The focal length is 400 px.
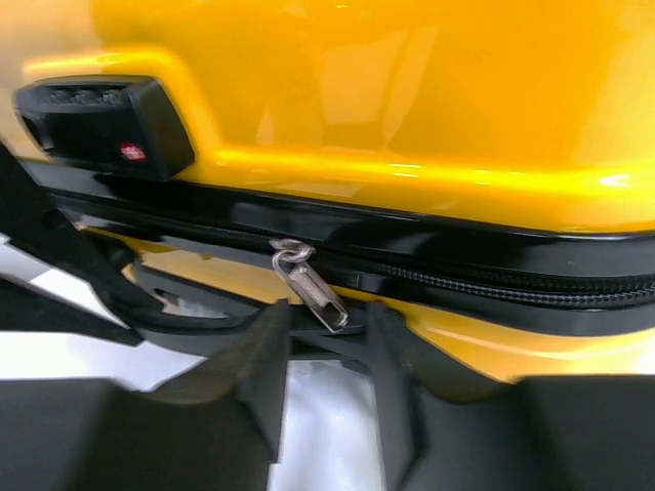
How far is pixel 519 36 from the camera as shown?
0.076 meters

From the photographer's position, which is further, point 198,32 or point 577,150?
point 198,32

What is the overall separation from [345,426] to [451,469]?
0.588ft

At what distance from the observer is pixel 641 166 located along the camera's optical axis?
0.083 meters

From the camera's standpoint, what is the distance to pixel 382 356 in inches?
4.33

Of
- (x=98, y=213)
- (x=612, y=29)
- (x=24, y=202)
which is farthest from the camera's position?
(x=98, y=213)

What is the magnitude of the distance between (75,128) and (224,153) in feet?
0.174

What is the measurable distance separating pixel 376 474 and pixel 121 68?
0.206 meters

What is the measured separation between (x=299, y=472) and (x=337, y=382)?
0.174 feet

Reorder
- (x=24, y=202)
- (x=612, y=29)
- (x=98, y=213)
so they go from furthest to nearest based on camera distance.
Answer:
(x=98, y=213) → (x=24, y=202) → (x=612, y=29)

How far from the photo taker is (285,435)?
0.736 ft

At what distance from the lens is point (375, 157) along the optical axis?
0.352 ft

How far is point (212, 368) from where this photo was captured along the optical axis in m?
0.085

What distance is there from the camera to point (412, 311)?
133mm

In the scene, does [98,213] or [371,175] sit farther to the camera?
[98,213]

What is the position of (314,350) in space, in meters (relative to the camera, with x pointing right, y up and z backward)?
(-0.006, -0.043, -0.162)

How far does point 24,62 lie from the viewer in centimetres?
14.9

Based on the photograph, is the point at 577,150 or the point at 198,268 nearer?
the point at 577,150

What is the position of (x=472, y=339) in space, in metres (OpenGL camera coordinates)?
(0.047, -0.031, -0.130)

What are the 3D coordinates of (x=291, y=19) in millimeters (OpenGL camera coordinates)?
(-9, 53, -94)

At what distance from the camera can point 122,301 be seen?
0.189 meters

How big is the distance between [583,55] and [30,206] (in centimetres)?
16.4

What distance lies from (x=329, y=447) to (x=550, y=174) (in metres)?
0.184
